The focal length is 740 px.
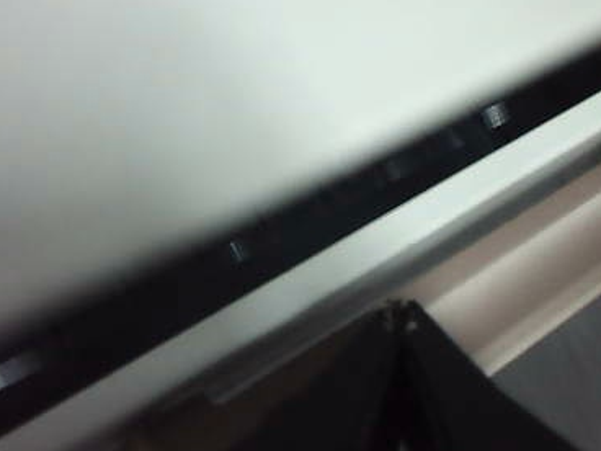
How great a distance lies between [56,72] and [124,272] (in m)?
0.039

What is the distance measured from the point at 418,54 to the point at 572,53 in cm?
3.6

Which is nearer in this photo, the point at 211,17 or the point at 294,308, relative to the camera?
the point at 294,308

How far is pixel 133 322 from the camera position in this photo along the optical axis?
0.129 metres

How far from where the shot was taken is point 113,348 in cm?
12.8

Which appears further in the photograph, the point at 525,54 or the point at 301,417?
the point at 525,54

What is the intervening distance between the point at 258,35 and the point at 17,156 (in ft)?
0.155

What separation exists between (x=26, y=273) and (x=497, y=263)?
0.261ft

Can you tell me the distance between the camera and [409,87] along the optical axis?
139mm

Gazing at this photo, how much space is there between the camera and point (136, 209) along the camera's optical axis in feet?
0.418

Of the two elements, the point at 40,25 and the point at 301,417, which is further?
the point at 40,25

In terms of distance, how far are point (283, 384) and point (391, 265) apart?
2.7 cm

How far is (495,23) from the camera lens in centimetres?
14.6

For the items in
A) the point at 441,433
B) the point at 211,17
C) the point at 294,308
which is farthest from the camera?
the point at 211,17

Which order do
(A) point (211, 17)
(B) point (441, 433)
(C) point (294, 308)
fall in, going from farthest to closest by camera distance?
(A) point (211, 17)
(C) point (294, 308)
(B) point (441, 433)

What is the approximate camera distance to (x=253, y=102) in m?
0.136

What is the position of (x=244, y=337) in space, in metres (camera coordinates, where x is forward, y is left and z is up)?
(0.121, 0.009, -0.018)

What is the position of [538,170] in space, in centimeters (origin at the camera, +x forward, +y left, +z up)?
(13.5, -4.5, 1.0)

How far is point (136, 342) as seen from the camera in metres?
0.129

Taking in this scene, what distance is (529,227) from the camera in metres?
0.139

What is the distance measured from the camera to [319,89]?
0.138 metres

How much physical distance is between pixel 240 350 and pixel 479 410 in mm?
44

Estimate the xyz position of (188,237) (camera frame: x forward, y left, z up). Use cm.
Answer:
(12.9, 1.9, -0.2)
